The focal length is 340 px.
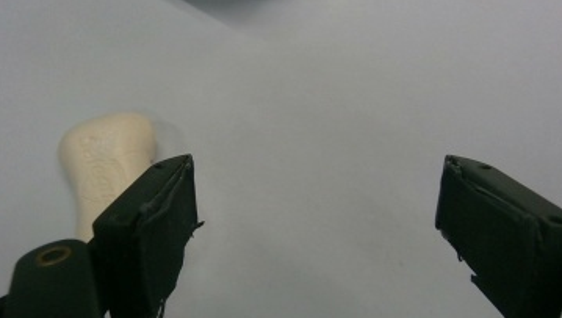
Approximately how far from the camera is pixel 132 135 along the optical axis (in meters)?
0.188

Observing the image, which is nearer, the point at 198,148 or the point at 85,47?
the point at 198,148

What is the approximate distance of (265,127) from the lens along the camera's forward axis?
21.7 centimetres

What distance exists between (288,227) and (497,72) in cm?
18.8

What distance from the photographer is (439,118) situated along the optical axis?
22.4 cm

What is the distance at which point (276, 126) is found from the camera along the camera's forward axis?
0.218 metres

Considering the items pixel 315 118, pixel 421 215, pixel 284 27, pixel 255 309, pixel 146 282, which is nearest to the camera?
pixel 146 282

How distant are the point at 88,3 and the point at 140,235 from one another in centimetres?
25.7

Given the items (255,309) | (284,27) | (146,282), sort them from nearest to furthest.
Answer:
(146,282)
(255,309)
(284,27)

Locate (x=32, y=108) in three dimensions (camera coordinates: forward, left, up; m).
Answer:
(0.217, 0.158, 0.032)

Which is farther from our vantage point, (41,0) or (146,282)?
(41,0)

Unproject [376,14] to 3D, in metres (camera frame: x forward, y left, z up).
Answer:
(0.260, -0.074, 0.111)

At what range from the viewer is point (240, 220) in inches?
7.59

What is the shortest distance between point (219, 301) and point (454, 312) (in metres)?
0.124

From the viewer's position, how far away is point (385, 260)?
0.187m

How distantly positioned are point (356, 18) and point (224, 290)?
213 mm

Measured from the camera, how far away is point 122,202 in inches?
2.84

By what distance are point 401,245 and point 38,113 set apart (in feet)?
0.774

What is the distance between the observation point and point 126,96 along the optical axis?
223 millimetres

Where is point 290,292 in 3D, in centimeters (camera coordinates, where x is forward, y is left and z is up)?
(17.9, -0.5, -7.0)

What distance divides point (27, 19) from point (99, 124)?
0.426 ft

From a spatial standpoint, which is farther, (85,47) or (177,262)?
(85,47)

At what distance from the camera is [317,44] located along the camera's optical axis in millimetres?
246
